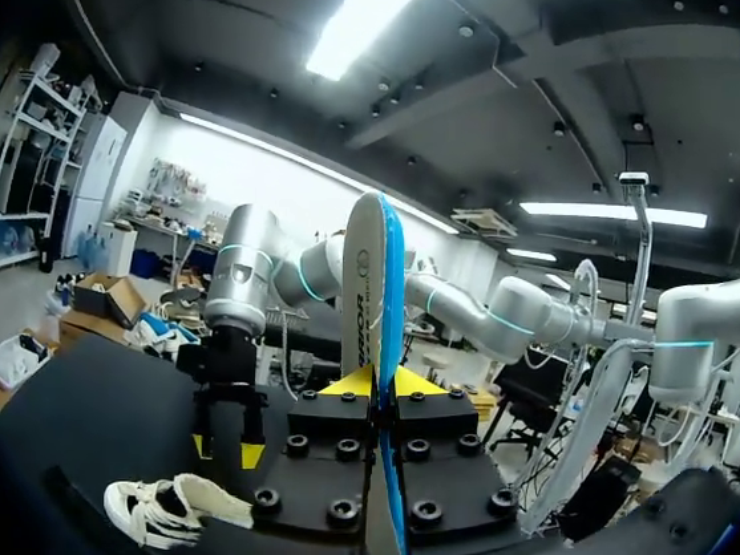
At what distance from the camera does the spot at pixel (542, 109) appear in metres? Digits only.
2.25

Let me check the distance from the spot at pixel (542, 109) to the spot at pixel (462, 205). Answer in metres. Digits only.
3.31

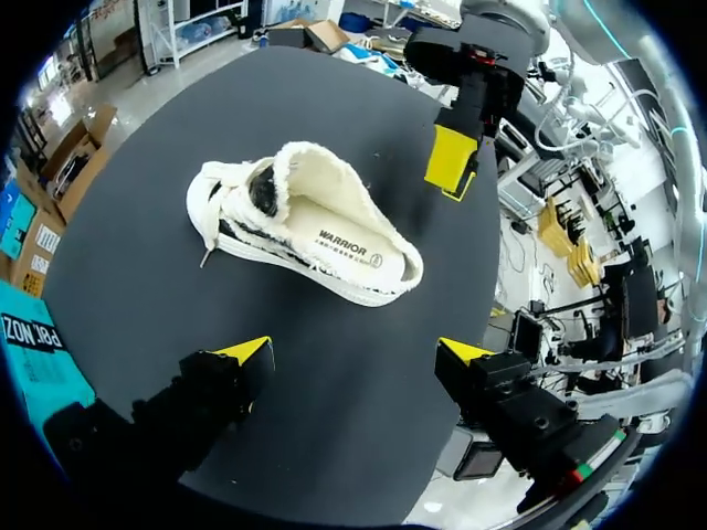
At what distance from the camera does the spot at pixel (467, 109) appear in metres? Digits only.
0.13

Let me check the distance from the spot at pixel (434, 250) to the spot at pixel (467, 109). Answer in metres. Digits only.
0.19

